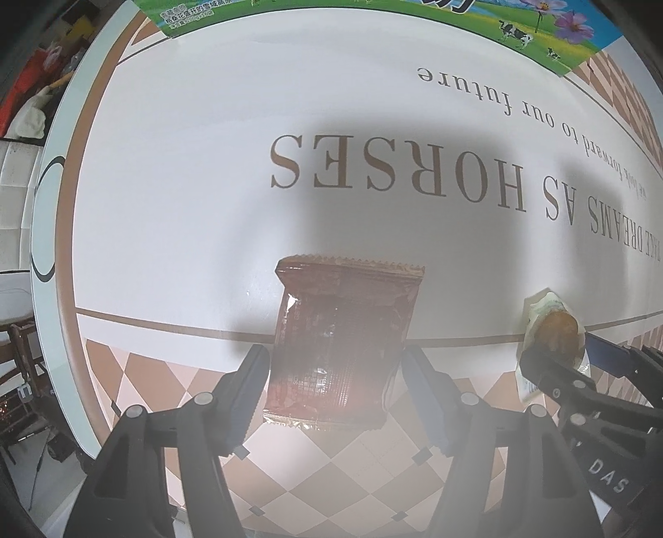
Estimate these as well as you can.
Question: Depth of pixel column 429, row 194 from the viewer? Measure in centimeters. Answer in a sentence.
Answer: Pixel column 429, row 194 lies at roughly 11.1 cm from the camera.

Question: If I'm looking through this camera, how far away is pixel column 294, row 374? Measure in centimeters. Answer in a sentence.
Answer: Pixel column 294, row 374 lies at roughly 11.7 cm from the camera.

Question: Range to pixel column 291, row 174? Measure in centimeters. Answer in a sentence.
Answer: The camera is separated from pixel column 291, row 174 by 11.1 cm.

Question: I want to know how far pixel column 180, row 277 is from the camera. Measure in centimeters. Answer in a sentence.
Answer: The range from the camera to pixel column 180, row 277 is 11.7 cm.

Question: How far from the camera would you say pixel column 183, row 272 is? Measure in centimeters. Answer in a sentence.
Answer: The distance from the camera to pixel column 183, row 272 is 11.7 cm.

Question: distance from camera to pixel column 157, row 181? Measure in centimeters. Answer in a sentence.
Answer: The distance from the camera to pixel column 157, row 181 comes out to 11.0 cm.

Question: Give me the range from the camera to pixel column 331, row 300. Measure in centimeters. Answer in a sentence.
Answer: In this image, the depth of pixel column 331, row 300 is roughly 11.2 cm.

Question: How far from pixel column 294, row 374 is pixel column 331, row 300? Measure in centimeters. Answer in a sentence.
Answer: A straight line from pixel column 331, row 300 to pixel column 294, row 374 would be 4.1 cm long.

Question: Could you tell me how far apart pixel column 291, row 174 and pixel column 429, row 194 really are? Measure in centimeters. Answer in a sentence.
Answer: The segment joining pixel column 291, row 174 and pixel column 429, row 194 has a length of 6.7 cm.

